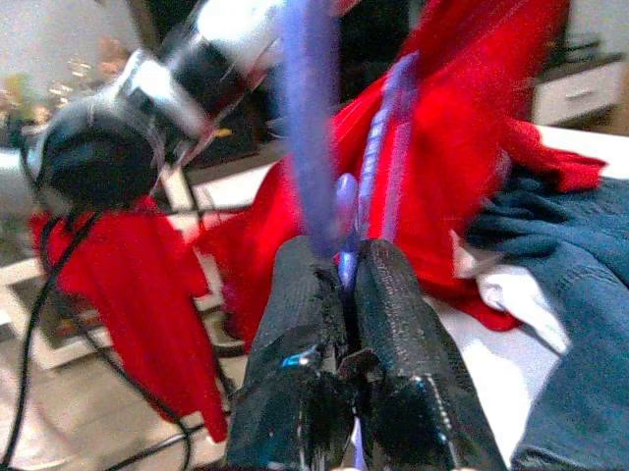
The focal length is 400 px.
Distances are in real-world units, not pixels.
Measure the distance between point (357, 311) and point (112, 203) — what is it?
0.21 metres

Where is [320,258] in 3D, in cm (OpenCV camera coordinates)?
(0.1, 0.5, 7.6)

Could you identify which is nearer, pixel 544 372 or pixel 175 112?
pixel 175 112

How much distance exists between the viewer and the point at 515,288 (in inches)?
12.60

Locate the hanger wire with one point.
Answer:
(310,117)

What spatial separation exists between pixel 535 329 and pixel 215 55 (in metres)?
0.31

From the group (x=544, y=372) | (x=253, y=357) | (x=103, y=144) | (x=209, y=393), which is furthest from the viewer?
(x=209, y=393)

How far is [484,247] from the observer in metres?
0.36

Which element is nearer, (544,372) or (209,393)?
(544,372)

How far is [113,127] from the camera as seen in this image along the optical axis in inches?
8.56

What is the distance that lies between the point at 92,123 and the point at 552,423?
0.31 m

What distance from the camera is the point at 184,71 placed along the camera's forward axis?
22.6 cm

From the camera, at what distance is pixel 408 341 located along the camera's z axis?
0.201 feet

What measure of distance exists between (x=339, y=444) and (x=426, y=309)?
0.086 ft

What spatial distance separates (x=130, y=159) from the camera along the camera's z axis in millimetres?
228

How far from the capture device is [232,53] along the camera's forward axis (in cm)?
22.7

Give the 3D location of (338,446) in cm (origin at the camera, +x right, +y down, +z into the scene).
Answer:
(0.4, 3.3, 6.1)

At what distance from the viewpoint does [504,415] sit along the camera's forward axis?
0.27 metres
